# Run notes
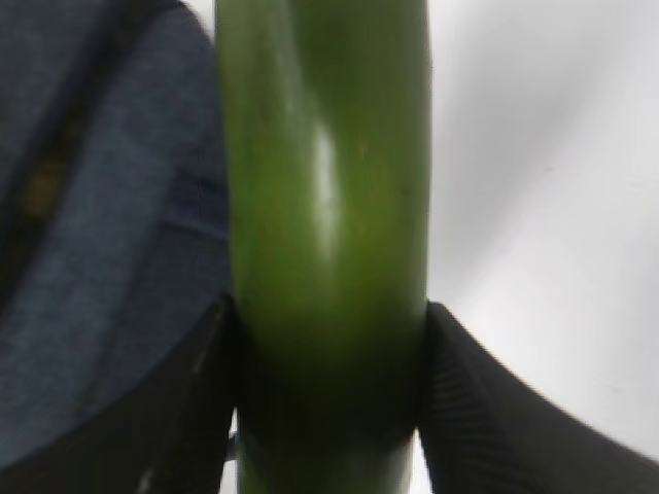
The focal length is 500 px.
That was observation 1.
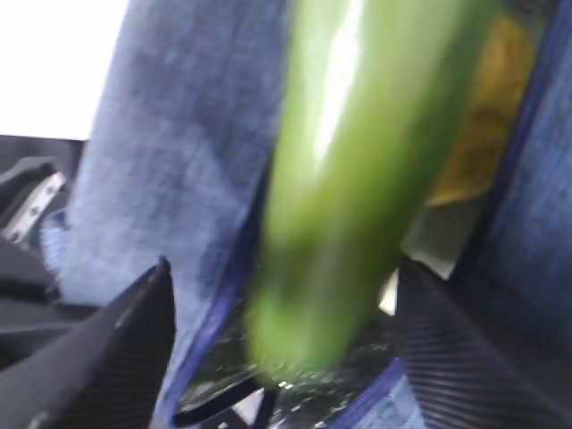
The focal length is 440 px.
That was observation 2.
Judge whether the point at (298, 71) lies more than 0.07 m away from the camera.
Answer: yes
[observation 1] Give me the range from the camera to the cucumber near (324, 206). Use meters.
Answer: 0.086 m
